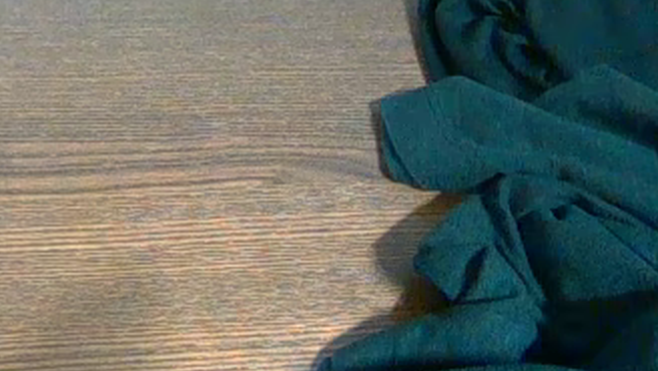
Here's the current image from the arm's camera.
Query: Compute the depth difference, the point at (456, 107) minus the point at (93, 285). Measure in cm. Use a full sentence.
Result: How much farther the point at (456, 107) is than the point at (93, 285) from the camera: 7.4cm.
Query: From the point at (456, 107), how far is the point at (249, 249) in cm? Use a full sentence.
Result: A straight line from the point at (456, 107) to the point at (249, 249) would be 11.5cm long.
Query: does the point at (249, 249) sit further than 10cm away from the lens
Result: yes
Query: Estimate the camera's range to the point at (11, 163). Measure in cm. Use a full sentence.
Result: In camera coordinates, the point at (11, 163) has a depth of 25.4cm.
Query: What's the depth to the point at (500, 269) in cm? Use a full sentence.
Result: In camera coordinates, the point at (500, 269) has a depth of 24.9cm.
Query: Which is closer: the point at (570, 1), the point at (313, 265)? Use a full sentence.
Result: Looking at the point at (570, 1) and the point at (313, 265), the camera sits closer to the point at (313, 265).
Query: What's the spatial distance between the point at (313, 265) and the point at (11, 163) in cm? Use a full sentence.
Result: The distance separating the point at (313, 265) and the point at (11, 163) is roughly 13.3cm.
